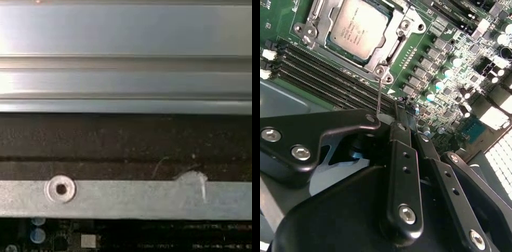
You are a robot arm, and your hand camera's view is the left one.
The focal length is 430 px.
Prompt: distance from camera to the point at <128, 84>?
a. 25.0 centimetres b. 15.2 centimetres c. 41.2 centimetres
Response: a

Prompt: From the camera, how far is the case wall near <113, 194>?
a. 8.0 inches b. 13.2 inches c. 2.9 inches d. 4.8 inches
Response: c

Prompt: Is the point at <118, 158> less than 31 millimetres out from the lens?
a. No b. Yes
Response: a

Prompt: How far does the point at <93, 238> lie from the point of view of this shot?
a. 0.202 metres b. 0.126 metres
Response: a

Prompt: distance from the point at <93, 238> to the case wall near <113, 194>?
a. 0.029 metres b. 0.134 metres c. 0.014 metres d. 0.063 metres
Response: b

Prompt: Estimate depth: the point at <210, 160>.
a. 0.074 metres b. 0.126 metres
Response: a

